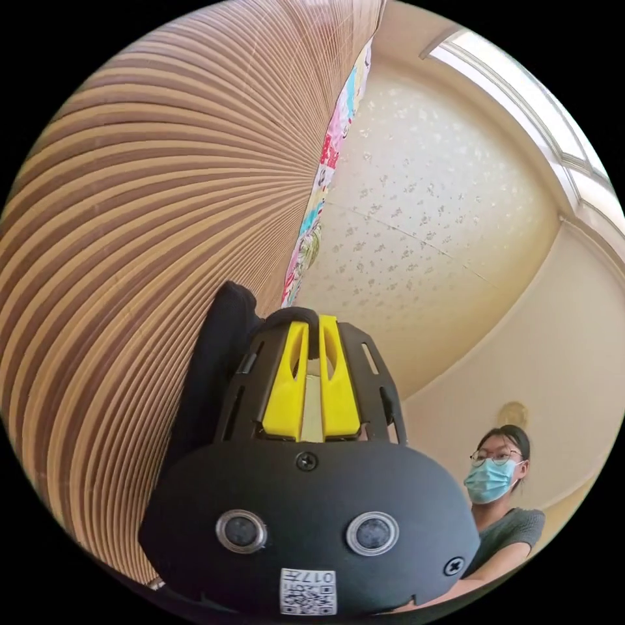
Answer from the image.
In this picture, how far from the camera is the surface at x=332, y=312 in m? 2.03 meters
